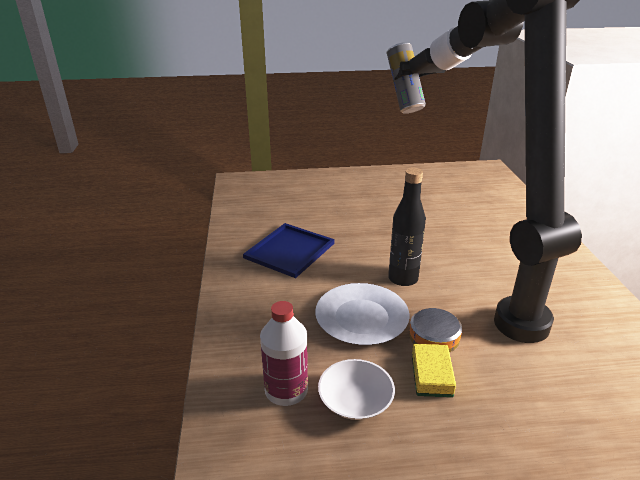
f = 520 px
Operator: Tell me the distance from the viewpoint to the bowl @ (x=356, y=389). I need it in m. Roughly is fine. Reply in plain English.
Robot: I'd say 0.8 m.
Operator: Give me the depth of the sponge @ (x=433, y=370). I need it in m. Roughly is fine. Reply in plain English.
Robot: Maybe 0.8 m.
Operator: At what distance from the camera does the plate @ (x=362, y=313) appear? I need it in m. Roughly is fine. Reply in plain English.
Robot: Its depth is about 0.9 m.
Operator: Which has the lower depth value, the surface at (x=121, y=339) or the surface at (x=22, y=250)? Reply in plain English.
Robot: The surface at (x=121, y=339) is the nearer one.
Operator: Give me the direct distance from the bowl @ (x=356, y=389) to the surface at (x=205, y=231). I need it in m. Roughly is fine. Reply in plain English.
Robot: Around 2.0 m, point to point.
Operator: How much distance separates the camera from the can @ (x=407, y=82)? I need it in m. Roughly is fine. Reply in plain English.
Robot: That's 1.1 m.
